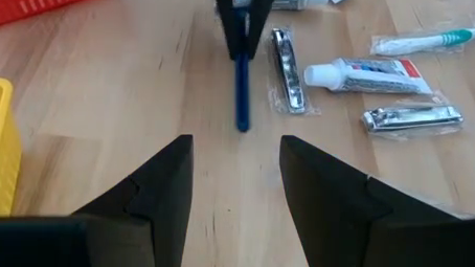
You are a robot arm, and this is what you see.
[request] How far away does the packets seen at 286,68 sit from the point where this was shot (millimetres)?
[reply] The packets seen at 286,68 sits about 264 mm away.
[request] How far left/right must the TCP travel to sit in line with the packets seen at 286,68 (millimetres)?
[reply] Close to 50 mm to the right.
